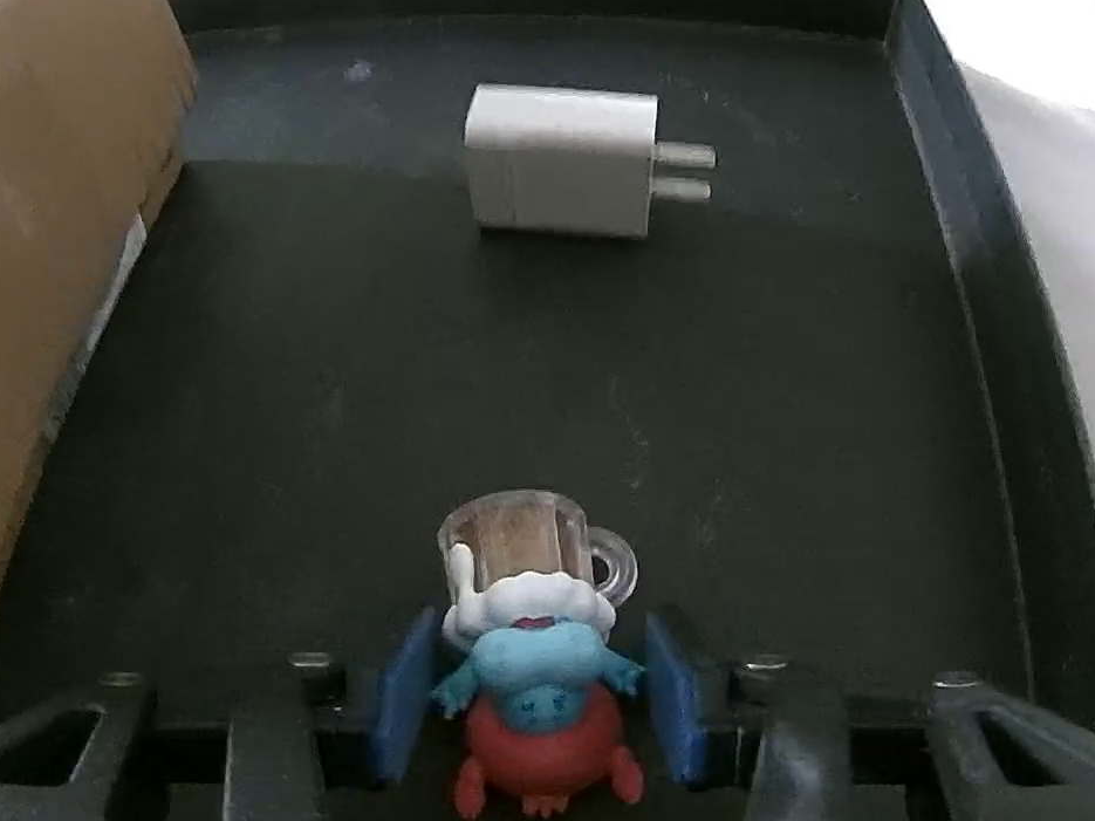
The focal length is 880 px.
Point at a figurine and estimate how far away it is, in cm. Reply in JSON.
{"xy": [539, 678], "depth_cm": 11.6}
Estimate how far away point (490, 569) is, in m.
0.13
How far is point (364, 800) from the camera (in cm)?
14.2
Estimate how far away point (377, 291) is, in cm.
21.3
